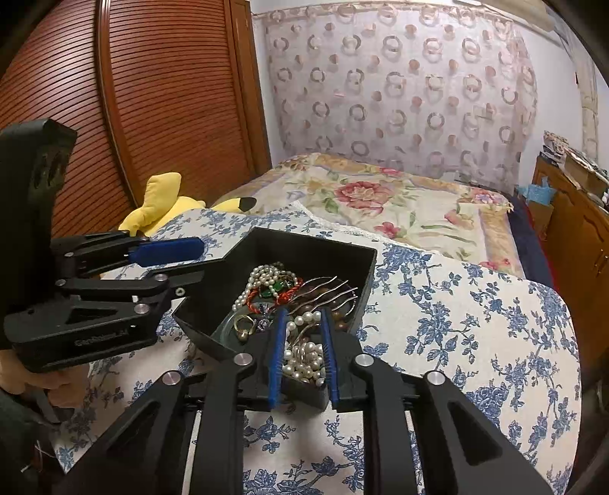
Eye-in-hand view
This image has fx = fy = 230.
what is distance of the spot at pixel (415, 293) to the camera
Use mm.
I'd say 223 millimetres.
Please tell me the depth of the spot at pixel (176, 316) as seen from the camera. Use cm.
I'd say 15.8 centimetres.
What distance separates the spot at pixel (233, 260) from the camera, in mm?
Looks like 219 millimetres.
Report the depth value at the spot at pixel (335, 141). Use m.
1.899 metres.
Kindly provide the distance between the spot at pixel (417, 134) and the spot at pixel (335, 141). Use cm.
Around 72.4 centimetres, point to point.
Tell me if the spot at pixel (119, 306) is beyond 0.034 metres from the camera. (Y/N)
Y.
